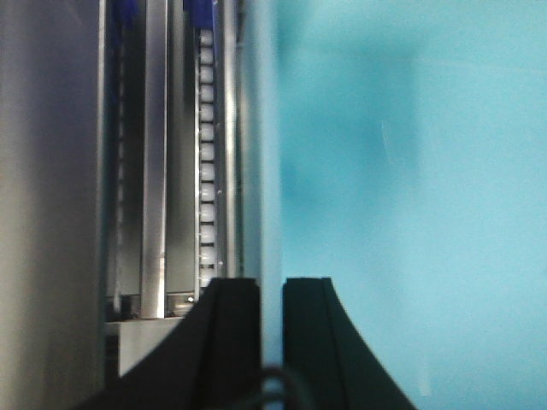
<question>Given 8.3 centimeters, is the spot at pixel x=525, y=337 nearer the camera than that? Format: JSON</question>
<answer>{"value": false}</answer>
<question>Compute the depth of the spot at pixel x=473, y=337 in camera coordinates. Measure in centimetres. Format: JSON</question>
<answer>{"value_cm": 20.2}</answer>
<question>Find the real distance, not the image one, between the spot at pixel x=337, y=51 and the spot at pixel x=193, y=390. Measure in centimetres. Format: JSON</question>
<answer>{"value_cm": 18.5}</answer>
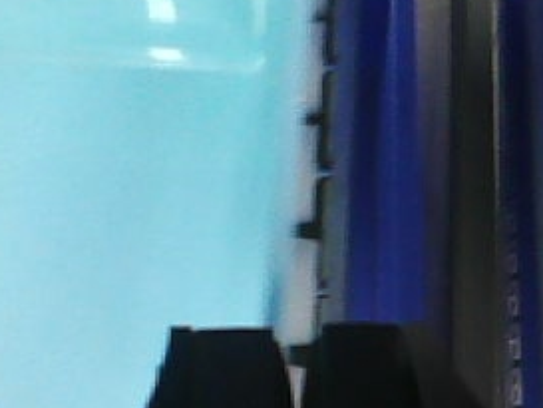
<question>Given 50 centimeters, is the spot at pixel x=152, y=160 nearer the camera than that? Format: JSON</question>
<answer>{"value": true}</answer>
<question>Compute the depth of the spot at pixel x=16, y=74 in camera coordinates. Measure in centimetres. Format: JSON</question>
<answer>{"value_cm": 26.4}</answer>
<question>Find the real distance, not the image one, between the spot at pixel x=64, y=359 and the spot at pixel x=22, y=62. Measure in centimetres. Format: JSON</question>
<answer>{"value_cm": 8.0}</answer>
